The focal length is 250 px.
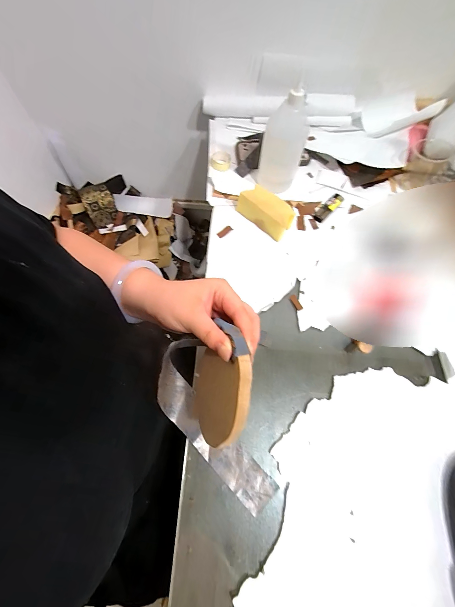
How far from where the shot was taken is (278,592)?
30.1 cm

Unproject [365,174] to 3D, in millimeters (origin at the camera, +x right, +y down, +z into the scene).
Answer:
(299, -280, 551)

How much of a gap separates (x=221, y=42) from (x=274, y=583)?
33.97 inches

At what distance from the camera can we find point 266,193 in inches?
18.91

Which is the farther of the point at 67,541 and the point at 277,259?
the point at 277,259

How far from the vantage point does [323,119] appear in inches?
24.00

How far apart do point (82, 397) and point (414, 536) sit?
1.416ft

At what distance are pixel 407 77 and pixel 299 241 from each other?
0.491 m

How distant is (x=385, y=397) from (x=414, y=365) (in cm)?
7.3

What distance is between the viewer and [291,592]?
0.302m

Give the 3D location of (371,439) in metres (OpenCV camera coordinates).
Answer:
(0.209, 0.197, 0.369)

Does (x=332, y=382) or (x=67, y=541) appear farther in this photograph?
(x=332, y=382)

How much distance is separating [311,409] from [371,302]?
0.214 metres

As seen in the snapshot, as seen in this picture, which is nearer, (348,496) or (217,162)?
(348,496)

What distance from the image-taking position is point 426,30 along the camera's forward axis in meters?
0.460

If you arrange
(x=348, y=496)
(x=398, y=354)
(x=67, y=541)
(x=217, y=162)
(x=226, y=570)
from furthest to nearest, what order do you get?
(x=217, y=162) > (x=398, y=354) > (x=348, y=496) > (x=226, y=570) > (x=67, y=541)

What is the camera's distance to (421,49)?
0.506 metres

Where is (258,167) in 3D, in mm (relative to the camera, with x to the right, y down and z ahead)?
(69, -299, 558)

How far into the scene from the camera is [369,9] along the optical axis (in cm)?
37.7

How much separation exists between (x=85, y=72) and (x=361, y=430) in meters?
0.964

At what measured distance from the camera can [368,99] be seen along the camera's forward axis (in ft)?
2.172

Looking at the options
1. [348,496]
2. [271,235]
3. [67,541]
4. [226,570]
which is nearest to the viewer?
[67,541]

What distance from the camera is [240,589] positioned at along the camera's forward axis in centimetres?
29.8
